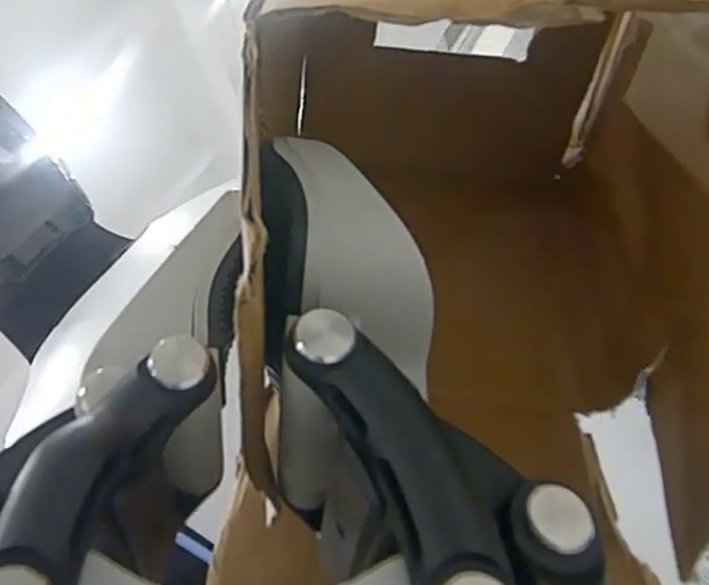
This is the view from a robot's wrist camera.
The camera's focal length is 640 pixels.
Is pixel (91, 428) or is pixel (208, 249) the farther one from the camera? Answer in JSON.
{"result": "pixel (208, 249)"}

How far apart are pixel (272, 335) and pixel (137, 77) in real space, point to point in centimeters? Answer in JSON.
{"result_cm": 430}

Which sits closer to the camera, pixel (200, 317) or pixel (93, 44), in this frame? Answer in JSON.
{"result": "pixel (200, 317)"}

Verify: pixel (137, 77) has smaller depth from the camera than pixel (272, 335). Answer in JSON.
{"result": false}

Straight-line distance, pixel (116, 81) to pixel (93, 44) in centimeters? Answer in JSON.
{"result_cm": 28}

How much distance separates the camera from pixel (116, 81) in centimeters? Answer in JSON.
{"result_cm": 386}

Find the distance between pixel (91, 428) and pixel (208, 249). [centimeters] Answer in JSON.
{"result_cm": 4}

